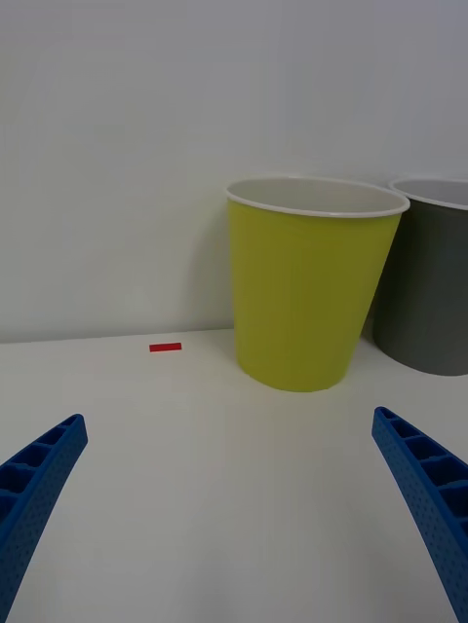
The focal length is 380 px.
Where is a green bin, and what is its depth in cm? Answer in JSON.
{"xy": [309, 283], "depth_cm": 39.1}
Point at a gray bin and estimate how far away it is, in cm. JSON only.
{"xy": [435, 283], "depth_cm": 46.0}
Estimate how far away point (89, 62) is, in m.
0.412
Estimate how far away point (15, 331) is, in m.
0.550
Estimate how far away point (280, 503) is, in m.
0.341
